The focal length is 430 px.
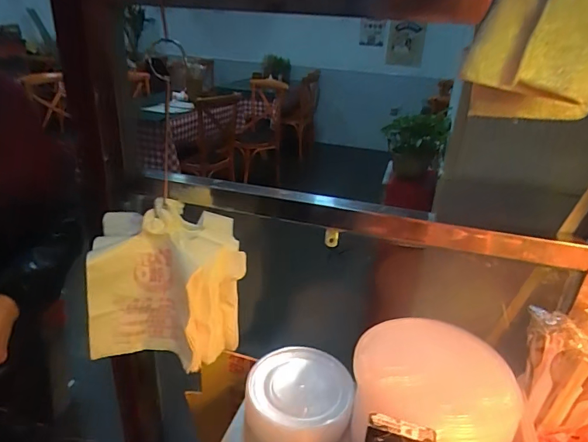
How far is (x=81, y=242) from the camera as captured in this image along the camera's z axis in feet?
2.594

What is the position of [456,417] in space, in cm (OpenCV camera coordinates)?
(19.6, 23.7, 50.6)

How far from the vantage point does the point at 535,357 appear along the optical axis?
0.598m

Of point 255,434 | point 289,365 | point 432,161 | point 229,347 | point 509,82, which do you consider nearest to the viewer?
point 509,82

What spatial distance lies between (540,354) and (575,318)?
69 millimetres

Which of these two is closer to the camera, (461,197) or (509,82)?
(509,82)

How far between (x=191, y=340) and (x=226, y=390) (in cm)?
27.9

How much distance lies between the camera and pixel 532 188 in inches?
56.00

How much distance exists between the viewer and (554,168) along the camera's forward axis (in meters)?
1.346

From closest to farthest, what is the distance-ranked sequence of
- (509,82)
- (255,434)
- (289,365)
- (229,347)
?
(509,82) → (255,434) → (289,365) → (229,347)

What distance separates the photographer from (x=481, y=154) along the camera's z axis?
4.848ft

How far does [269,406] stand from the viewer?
0.650 m

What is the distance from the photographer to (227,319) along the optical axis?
76.9 cm

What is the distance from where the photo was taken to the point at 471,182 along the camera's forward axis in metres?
1.543

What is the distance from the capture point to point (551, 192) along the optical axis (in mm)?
1382

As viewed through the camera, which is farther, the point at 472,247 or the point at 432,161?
the point at 432,161

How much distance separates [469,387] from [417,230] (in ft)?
0.721

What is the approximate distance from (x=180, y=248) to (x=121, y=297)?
0.134 m

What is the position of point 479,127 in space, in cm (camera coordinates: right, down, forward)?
(62.2, -31.1, 142.7)

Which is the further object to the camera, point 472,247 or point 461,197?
point 461,197

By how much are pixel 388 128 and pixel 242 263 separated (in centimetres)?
113.2

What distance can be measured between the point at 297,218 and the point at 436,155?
124.2 cm

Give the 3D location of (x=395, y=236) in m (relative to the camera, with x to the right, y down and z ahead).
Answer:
(0.152, 0.023, 0.637)
